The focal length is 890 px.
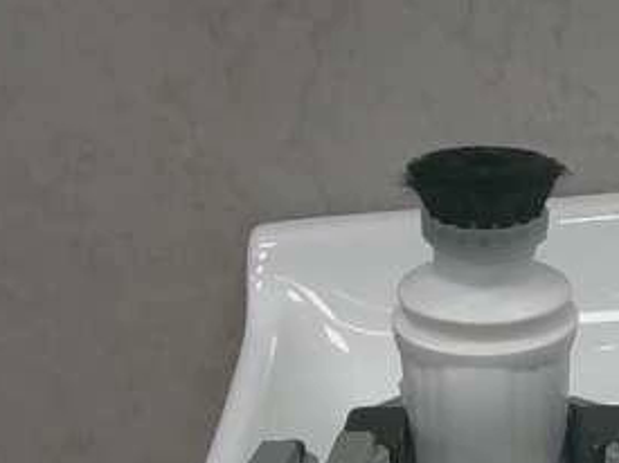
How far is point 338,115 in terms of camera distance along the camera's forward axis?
0.400 meters

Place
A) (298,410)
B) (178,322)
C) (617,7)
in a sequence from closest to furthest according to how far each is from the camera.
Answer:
(298,410) → (617,7) → (178,322)

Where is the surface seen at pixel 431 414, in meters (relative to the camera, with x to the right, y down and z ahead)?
(0.027, 0.041, 0.195)

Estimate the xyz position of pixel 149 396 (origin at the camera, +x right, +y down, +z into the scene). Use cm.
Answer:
(-7.7, 8.1, 45.4)

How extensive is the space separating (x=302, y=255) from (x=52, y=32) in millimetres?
143

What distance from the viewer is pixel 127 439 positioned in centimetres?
46.2

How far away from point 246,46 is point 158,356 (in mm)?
157

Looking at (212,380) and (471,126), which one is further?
(212,380)

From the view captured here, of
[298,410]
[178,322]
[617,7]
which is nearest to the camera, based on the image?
[298,410]

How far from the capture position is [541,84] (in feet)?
1.272

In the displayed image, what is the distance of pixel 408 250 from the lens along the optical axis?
387 millimetres

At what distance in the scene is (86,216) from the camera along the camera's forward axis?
425 mm

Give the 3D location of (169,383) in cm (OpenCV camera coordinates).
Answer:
(-6.7, 7.4, 45.0)

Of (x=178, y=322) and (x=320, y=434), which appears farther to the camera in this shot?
(x=178, y=322)

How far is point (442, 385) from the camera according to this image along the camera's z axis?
0.626 feet

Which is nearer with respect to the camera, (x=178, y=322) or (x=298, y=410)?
(x=298, y=410)

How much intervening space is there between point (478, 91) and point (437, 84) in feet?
0.060

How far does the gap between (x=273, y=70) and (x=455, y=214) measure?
0.224 metres

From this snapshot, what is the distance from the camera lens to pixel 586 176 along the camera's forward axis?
0.400 metres

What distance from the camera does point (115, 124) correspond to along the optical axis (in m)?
0.409

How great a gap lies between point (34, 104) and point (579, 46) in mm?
241

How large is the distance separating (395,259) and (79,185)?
147 mm

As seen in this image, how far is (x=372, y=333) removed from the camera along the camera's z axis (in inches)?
14.81
